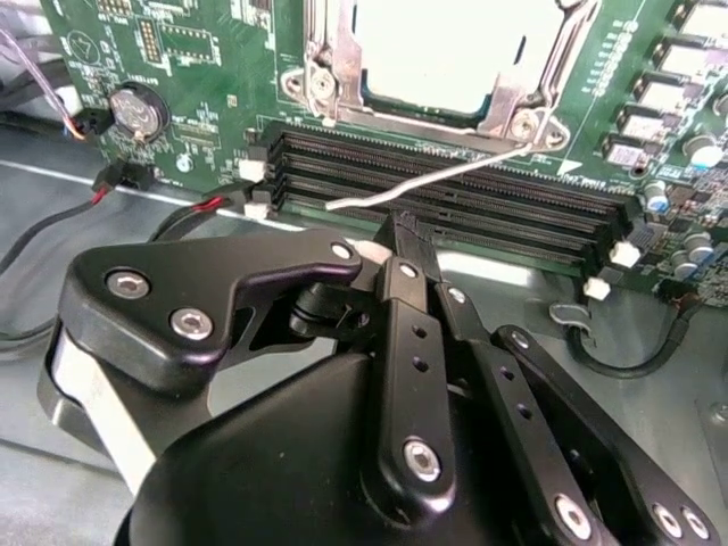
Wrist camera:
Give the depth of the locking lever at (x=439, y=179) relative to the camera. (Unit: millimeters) 173 mm
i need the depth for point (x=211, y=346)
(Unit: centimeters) 7.1 cm
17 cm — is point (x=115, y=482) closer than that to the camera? Yes
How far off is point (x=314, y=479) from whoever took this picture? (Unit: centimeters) 6.2 cm
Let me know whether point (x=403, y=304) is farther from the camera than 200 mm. No
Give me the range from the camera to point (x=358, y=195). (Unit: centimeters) 18.8 cm
